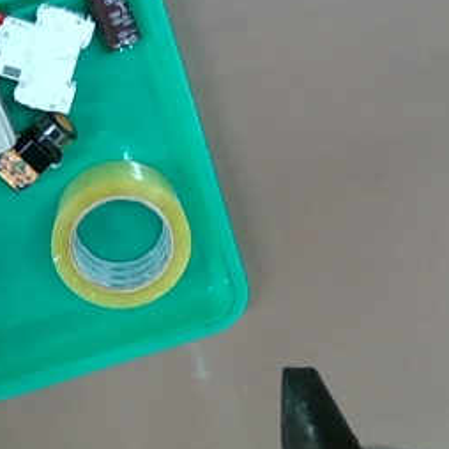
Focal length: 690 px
Which would turn out longer in real life, the tape roll or the green tray at (11, 329)? Answer: the green tray
In this wrist-camera shot, is the green tray at (11, 329) to the right or the left of the tape roll? Answer: left
